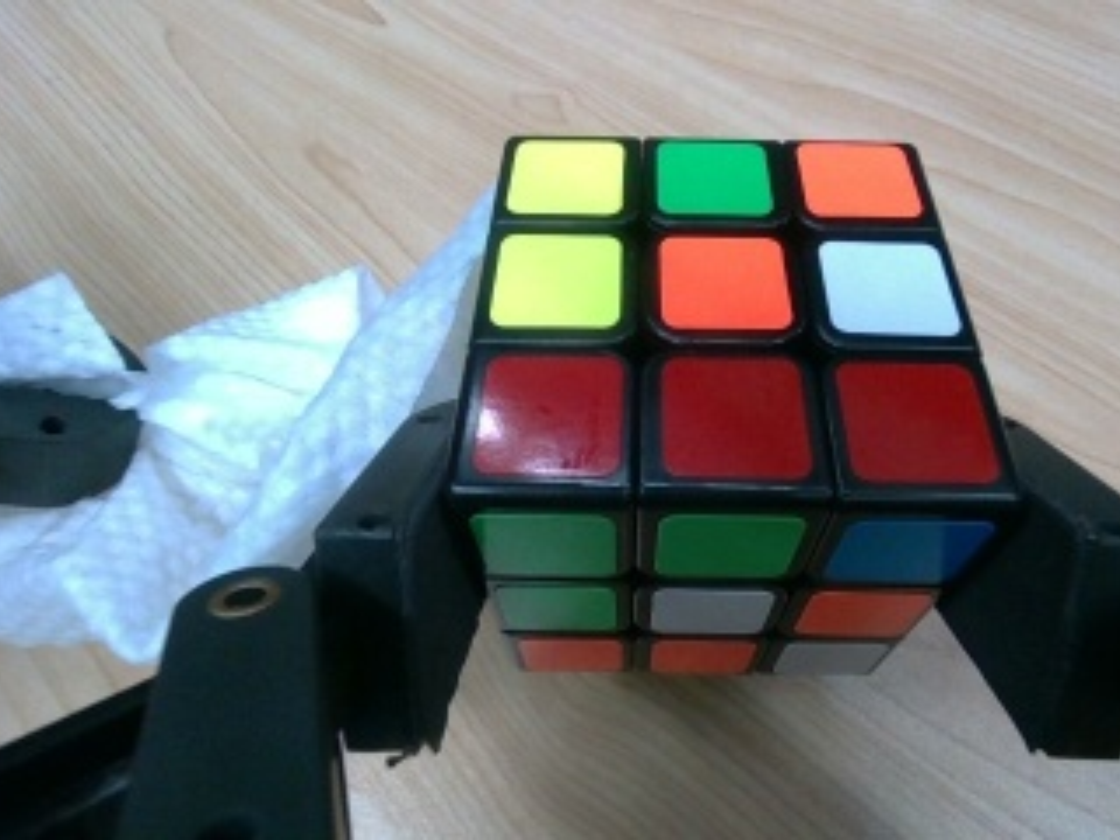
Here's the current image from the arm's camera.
Input: In the real world, how wide is the multicoloured plastic puzzle cube? A rough figure will do.
Output: Roughly 5 centimeters.
Input: Give me the range from the camera to the multicoloured plastic puzzle cube. A rough figure will do.
Output: Roughly 6 centimeters.
